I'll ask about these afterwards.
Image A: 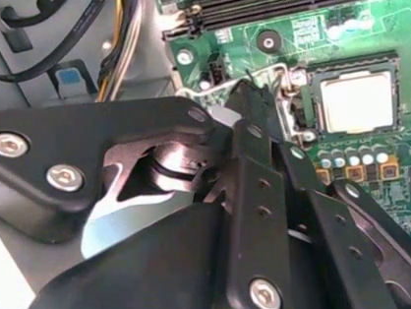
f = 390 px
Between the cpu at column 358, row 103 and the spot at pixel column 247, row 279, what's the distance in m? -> about 0.15 m
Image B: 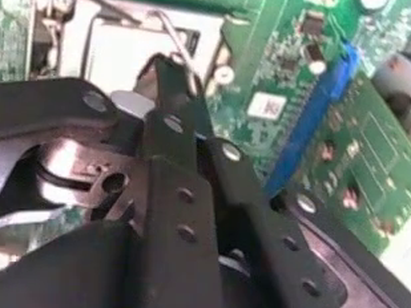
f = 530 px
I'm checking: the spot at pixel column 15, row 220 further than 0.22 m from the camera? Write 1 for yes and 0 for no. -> 0
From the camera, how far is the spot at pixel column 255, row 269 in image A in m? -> about 0.07 m
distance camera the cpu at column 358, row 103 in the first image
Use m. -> about 0.19 m
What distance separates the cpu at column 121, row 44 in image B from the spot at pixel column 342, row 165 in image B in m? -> about 0.09 m
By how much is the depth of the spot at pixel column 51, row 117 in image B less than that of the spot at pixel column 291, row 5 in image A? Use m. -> 0.07 m
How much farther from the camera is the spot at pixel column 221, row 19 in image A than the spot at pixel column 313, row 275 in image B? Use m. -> 0.09 m
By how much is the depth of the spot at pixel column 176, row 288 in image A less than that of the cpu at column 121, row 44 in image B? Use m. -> 0.11 m
